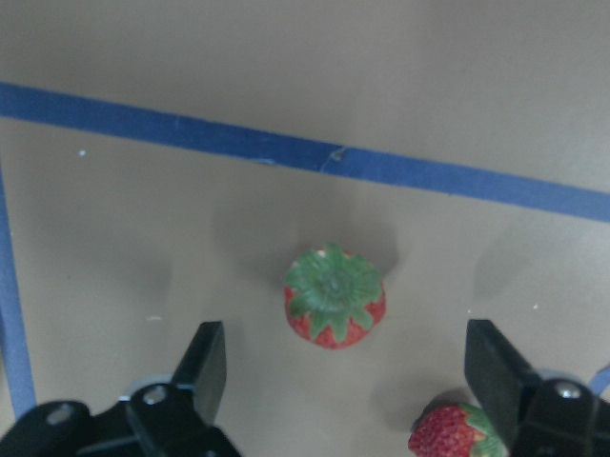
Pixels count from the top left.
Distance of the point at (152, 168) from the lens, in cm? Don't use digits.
Thirteen centimetres

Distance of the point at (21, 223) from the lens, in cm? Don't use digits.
Fourteen centimetres

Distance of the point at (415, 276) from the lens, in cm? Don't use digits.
Sixteen centimetres

